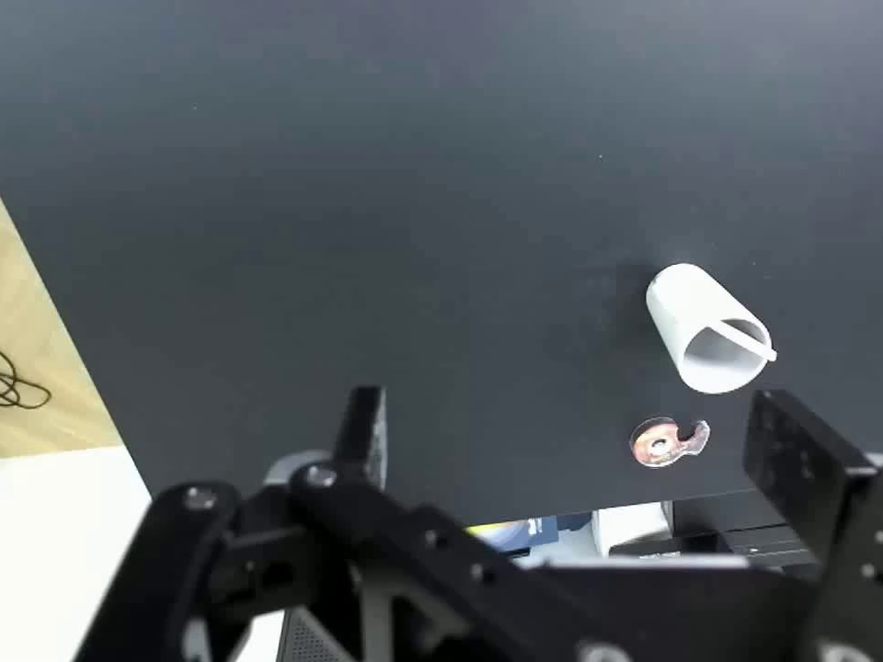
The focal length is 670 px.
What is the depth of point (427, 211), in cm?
67.9
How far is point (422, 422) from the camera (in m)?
0.821
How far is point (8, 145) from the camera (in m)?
0.630
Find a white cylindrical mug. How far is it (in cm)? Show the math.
Pixel: (691, 302)
Endpoints: (652, 281), (751, 380)
Apparent size = sqrt((751 - 652)^2 + (380 - 281)^2) = 140 px
Actual size: about 13.9 cm
Depth = focal length * actual size / apparent size = 670 * 13.9 / 140 = 66.5 cm
